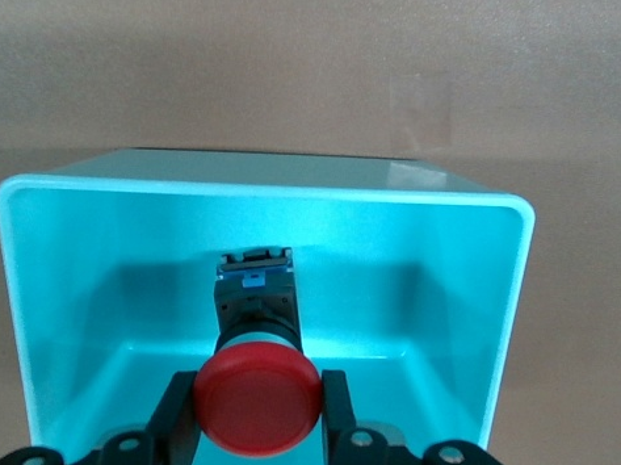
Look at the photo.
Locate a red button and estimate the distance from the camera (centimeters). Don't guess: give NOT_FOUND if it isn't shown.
259,398, 14.5 cm
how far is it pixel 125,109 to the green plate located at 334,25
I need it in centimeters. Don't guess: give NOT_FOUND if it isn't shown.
NOT_FOUND
